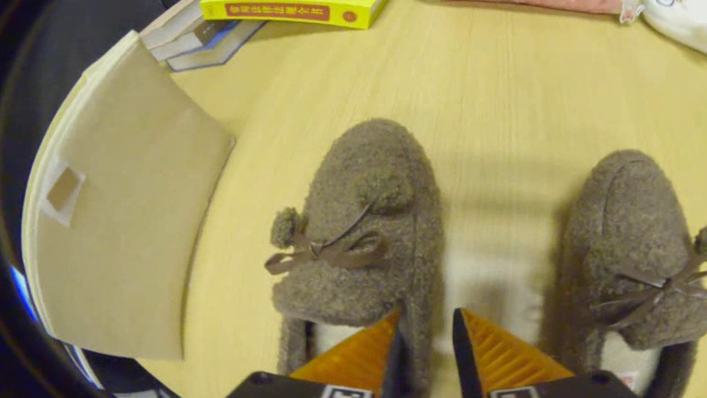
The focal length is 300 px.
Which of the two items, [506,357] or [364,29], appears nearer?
[506,357]

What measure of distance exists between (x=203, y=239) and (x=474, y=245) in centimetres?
22.4

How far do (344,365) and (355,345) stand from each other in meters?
0.015

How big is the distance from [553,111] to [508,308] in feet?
0.589

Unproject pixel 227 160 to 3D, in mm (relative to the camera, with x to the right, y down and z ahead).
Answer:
(-127, -39, 272)

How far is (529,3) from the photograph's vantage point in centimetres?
25.0

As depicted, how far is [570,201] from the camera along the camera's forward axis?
6.33 inches

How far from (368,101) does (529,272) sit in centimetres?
20.2

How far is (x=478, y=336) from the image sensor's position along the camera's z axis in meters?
0.105

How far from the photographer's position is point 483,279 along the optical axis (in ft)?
0.527

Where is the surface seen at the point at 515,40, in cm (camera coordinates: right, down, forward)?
(16.0, -19.5, 23.7)

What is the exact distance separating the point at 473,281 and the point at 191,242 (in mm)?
236

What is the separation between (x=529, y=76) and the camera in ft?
0.693

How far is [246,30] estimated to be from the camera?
37.9 cm

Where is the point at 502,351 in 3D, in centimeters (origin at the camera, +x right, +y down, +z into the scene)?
(5.1, 7.0, 9.0)

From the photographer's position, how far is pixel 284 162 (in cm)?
24.8

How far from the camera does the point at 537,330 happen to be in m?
0.136

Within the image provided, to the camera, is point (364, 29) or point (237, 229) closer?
point (237, 229)

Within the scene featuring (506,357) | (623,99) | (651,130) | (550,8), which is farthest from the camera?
(550,8)

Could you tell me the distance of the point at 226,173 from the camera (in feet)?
0.869

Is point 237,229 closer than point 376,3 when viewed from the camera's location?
Yes

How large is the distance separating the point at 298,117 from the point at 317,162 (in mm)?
65

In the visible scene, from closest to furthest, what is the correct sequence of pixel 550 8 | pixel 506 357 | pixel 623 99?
pixel 506 357
pixel 623 99
pixel 550 8
